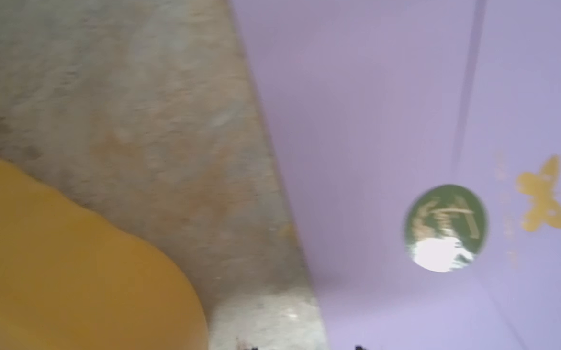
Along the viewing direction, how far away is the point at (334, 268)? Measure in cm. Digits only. 11.8
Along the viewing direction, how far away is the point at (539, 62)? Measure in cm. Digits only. 9.8
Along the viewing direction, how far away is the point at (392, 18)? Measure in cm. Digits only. 10.0
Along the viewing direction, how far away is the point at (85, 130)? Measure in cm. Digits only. 11.6
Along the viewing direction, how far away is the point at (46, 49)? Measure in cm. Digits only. 11.2
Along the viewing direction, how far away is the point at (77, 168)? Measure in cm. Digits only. 11.9
